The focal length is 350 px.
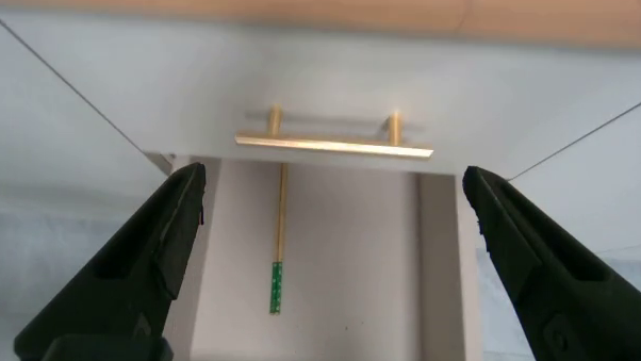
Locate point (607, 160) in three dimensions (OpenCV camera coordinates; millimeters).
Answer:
(286, -20, 352)

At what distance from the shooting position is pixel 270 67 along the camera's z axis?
230 millimetres

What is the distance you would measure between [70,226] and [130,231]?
1.016 metres

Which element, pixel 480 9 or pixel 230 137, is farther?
pixel 230 137

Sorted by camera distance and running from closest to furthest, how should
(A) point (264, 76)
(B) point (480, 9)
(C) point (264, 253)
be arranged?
(B) point (480, 9)
(A) point (264, 76)
(C) point (264, 253)

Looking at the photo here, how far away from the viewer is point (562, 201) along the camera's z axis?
0.478 metres

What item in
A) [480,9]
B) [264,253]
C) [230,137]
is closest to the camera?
[480,9]

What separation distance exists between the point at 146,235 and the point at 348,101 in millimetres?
207

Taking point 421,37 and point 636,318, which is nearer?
point 636,318

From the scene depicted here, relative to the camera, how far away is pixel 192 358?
0.463 metres

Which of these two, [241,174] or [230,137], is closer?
[230,137]

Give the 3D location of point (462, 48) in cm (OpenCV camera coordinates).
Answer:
(8.3, -7.8, 20.7)

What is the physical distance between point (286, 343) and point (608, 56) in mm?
455

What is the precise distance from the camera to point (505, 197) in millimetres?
104

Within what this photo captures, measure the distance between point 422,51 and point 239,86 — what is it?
0.419ft

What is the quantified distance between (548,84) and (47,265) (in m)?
1.083

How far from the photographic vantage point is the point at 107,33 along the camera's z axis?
20.3cm

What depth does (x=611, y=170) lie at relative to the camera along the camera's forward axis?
377 millimetres

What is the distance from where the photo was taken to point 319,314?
49.1 centimetres

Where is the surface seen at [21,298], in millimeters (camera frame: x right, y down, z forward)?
(-735, 291, 832)

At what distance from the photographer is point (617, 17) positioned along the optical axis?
7.13 inches

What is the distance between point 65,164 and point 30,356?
461 mm

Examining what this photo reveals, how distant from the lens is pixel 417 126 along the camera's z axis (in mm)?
300
